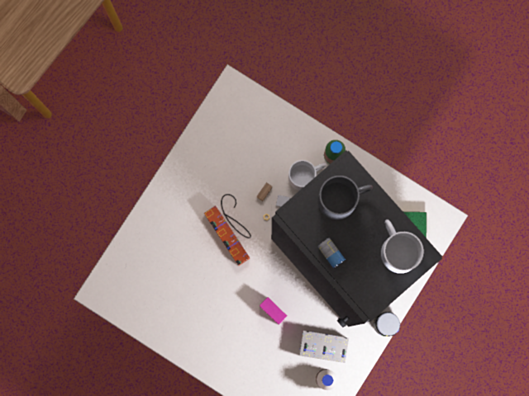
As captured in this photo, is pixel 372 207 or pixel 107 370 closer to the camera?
pixel 372 207

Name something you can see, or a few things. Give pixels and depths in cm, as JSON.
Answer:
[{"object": "box", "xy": [323, 346], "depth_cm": 341.6}]

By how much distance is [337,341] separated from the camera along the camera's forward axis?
11.213 ft

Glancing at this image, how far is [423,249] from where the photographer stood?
2905 mm

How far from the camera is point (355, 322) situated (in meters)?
3.15

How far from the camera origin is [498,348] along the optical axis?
4.23 m

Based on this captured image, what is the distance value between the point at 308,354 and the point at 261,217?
1.321 ft

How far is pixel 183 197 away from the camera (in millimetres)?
3541

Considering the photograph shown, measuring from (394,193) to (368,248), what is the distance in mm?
659

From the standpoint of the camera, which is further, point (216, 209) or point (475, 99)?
point (475, 99)

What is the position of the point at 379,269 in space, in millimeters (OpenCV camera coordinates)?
(261, 162, 2901)

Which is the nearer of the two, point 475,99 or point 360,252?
point 360,252

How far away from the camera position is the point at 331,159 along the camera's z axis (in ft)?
11.36

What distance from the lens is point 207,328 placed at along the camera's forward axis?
11.483 ft

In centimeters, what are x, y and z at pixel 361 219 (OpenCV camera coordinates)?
(22.1, 5.0, 291.3)

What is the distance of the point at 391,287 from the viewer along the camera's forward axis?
2896 mm

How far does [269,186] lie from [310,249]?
2.070 ft

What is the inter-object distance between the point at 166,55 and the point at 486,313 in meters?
1.38
